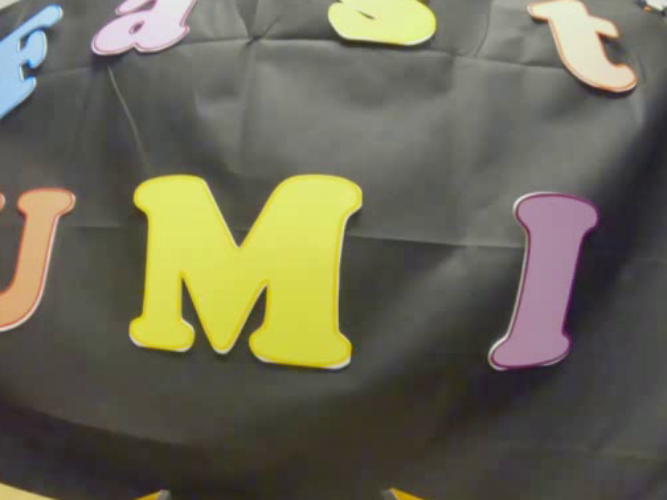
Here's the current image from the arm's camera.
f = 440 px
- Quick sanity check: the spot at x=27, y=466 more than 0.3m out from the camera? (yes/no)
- yes
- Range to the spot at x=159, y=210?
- 0.636m
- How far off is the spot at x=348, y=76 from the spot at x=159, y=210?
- 0.425m
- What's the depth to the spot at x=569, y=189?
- 0.639m
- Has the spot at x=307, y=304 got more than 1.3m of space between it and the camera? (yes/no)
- no
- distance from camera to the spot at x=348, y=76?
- 0.709m
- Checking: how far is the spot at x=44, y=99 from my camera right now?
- 0.693m
